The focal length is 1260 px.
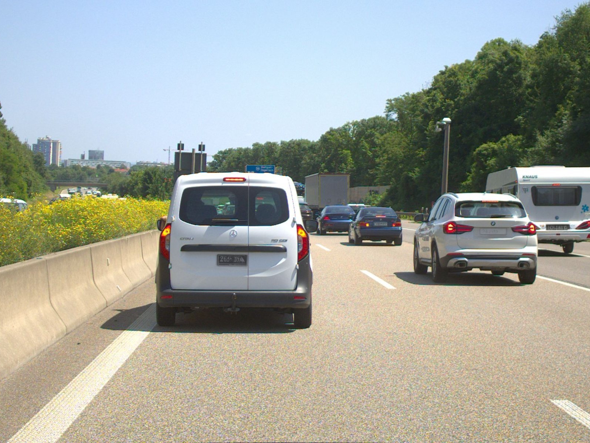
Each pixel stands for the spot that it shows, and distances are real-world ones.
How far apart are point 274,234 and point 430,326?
2.74m

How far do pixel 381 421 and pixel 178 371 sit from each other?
9.12 feet

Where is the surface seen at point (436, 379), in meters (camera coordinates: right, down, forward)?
(1.20, 1.33, 10.75)

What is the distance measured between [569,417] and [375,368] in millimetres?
2784

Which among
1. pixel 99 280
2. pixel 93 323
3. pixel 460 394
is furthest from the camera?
pixel 99 280

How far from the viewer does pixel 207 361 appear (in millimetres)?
11739

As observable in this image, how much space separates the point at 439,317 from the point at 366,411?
7443mm

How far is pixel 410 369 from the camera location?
11383 millimetres

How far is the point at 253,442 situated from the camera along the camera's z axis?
792cm

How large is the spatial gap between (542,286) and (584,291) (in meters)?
1.24

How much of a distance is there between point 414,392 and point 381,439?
194cm

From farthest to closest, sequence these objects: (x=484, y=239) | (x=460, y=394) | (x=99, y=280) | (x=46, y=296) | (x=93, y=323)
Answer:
(x=484, y=239)
(x=99, y=280)
(x=93, y=323)
(x=46, y=296)
(x=460, y=394)

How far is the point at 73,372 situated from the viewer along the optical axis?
10.8 meters

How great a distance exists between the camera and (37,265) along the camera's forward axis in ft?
40.9

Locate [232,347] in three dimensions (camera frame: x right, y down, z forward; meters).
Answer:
(-0.63, 1.27, 12.83)

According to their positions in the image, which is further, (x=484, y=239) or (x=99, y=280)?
(x=484, y=239)

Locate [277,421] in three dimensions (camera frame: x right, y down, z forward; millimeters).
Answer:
(-122, 1354, 8646)

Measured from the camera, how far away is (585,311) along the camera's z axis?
17.7 meters

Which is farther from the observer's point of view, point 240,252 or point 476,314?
point 476,314

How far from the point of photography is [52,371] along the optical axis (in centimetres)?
1095

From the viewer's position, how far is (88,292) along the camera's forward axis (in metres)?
15.5

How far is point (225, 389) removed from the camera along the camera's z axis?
10.0m

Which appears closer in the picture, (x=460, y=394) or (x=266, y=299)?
(x=460, y=394)
